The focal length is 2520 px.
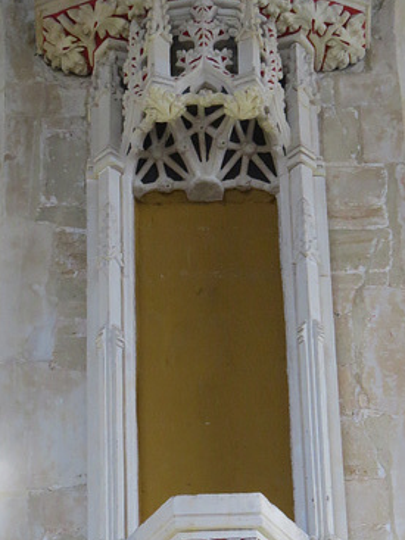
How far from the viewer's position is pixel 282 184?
1081 centimetres

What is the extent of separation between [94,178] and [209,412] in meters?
1.19

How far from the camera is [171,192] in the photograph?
1086cm

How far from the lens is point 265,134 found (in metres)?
10.9

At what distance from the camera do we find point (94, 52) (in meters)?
11.2

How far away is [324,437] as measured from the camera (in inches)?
397

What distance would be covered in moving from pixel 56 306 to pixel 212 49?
1.30m

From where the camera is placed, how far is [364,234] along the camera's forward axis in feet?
35.5

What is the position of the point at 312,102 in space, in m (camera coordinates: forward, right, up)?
(11.07, 0.49, 0.74)

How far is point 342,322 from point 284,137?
2.86 ft

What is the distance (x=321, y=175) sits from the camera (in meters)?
10.9

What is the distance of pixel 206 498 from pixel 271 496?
0.69 metres

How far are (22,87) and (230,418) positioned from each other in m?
1.95

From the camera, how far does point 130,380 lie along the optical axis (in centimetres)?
1028

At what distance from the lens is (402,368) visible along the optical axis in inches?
411

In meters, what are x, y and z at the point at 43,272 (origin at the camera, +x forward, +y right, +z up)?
(10.74, -0.68, -0.01)

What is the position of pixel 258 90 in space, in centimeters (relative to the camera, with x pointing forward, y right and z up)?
(1067, 24, 76)

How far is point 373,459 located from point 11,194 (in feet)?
6.69
